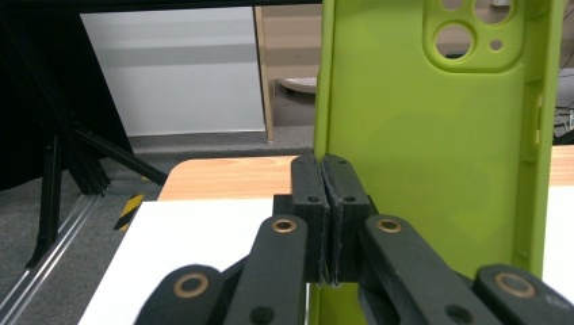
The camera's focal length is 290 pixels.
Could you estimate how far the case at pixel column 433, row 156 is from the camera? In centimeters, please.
approx. 15.0 centimeters
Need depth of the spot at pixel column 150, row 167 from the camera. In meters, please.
approx. 1.215 meters
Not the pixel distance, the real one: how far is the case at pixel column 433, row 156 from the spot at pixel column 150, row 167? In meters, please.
approx. 1.244 meters
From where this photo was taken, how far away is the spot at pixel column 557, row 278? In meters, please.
approx. 0.221 meters
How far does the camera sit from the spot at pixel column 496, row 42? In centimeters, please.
approx. 13.8 centimeters
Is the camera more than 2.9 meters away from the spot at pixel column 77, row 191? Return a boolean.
false
